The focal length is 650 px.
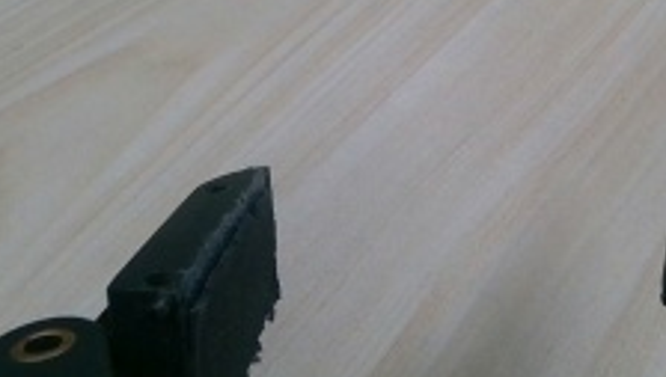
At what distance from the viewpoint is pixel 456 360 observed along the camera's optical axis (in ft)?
0.470

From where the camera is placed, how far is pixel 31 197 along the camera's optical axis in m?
0.169

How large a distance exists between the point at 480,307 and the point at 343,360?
0.034 meters

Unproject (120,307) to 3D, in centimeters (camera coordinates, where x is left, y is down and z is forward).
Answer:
(2.2, 1.2, 7.0)

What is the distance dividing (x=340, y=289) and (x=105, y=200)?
0.063 m

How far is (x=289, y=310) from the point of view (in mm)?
151

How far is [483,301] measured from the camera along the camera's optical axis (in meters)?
0.151

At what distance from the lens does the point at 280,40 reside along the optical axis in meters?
0.196

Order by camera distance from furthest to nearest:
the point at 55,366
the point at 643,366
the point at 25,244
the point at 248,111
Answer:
the point at 248,111, the point at 25,244, the point at 643,366, the point at 55,366

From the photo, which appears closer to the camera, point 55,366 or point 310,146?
point 55,366

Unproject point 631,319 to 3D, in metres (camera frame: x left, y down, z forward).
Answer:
(-0.071, 0.031, 0.147)

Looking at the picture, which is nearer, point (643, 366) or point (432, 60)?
point (643, 366)

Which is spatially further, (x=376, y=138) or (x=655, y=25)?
(x=655, y=25)

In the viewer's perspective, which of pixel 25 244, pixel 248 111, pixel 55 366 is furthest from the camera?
pixel 248 111

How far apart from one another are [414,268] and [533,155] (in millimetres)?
48

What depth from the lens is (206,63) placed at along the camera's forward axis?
0.191 metres

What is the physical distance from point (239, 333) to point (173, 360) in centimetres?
1.5

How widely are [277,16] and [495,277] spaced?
0.344 feet

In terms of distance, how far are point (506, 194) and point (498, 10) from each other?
7.0 centimetres

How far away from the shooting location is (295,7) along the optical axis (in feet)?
0.667

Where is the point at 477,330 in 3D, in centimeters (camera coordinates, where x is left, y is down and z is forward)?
(-3.4, 3.3, 14.7)

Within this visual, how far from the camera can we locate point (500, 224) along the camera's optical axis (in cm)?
16.1

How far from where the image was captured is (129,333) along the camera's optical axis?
2.77 inches
